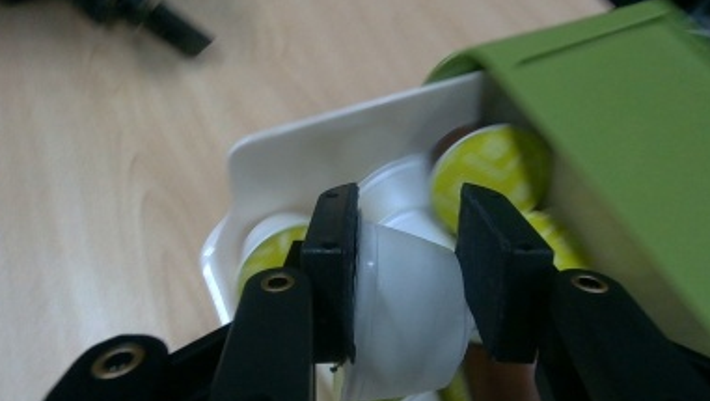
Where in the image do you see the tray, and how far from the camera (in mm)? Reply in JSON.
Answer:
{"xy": [347, 146], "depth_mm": 167}

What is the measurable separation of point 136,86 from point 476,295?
26.4cm

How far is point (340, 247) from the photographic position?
0.248 feet

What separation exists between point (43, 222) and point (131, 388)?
0.215 metres

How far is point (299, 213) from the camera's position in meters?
0.187

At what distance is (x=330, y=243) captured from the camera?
0.252 ft

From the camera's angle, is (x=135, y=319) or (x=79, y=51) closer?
(x=135, y=319)

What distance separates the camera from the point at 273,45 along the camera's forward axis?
1.003ft

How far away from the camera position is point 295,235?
15.8 centimetres

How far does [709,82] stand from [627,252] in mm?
94

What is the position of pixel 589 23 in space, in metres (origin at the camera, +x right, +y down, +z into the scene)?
(0.102, -0.077, 0.172)

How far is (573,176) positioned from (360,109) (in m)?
0.094

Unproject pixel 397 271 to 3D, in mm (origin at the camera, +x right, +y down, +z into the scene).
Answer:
(10, 16, 89)

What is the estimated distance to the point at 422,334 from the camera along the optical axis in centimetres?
8.8

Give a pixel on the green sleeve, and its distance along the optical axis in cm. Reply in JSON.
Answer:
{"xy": [655, 137], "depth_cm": 15.3}

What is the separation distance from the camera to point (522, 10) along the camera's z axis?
38.9 cm

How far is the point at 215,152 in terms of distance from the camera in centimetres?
25.6

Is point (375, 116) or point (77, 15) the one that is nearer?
point (375, 116)

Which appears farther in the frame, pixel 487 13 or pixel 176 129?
pixel 487 13
